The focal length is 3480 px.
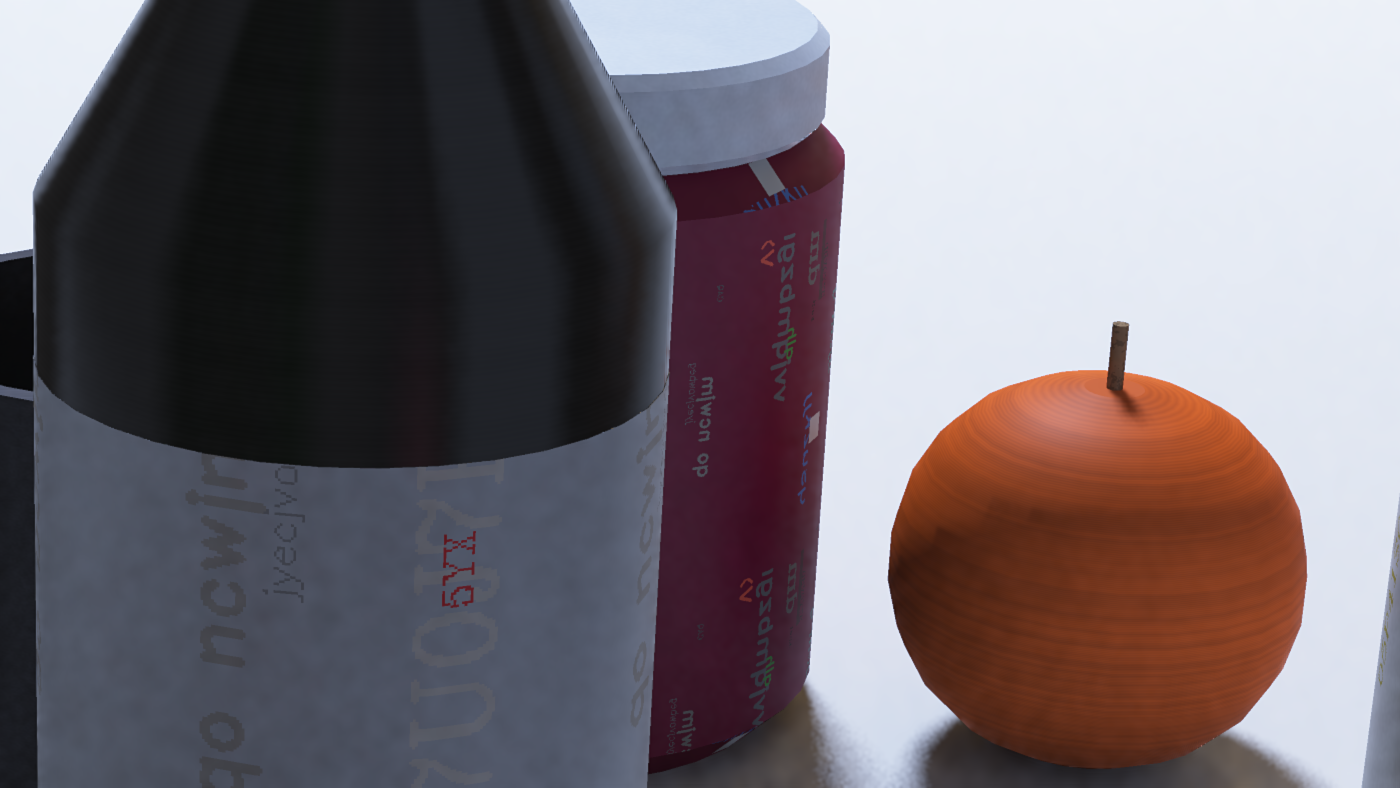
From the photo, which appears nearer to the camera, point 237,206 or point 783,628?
point 237,206

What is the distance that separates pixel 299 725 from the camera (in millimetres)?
347

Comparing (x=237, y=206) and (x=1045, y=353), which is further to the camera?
(x=1045, y=353)

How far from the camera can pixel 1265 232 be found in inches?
32.04

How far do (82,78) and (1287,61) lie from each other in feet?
1.10

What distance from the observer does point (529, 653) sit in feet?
1.16

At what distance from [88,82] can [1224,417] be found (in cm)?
43.7

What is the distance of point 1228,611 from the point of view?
1.658 feet

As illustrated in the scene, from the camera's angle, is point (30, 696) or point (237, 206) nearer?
point (237, 206)

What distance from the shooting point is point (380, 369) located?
33.5 centimetres

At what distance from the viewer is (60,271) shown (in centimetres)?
34.7

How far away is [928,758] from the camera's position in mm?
534

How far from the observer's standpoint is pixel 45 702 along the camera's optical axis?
14.52 inches

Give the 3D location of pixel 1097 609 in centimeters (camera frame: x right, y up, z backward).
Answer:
(5.7, -3.1, -50.1)

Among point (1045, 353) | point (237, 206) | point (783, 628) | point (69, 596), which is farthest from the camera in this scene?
point (1045, 353)

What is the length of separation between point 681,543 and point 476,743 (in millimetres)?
155

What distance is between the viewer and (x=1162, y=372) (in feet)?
2.34

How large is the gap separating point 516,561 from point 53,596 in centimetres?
5.1

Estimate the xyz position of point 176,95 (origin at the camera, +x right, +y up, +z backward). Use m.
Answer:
(-0.051, 0.029, -0.340)

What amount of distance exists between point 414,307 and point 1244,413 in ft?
1.26

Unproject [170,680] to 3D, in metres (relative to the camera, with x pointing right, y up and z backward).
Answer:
(-0.053, -0.029, -0.350)

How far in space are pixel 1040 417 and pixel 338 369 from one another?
0.656ft

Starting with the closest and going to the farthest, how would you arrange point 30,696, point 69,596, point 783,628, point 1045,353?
point 69,596 → point 30,696 → point 783,628 → point 1045,353
